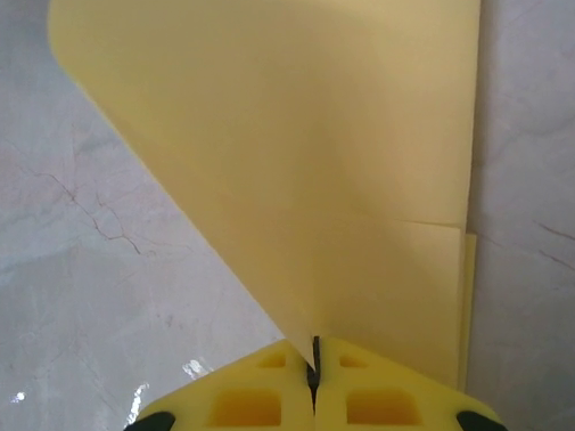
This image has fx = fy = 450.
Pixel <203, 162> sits 0.134 metres from the camera.
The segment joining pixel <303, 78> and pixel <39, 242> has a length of 0.158 metres.
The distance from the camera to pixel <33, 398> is 0.207 metres.
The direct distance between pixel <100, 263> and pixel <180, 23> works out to 0.092 metres.
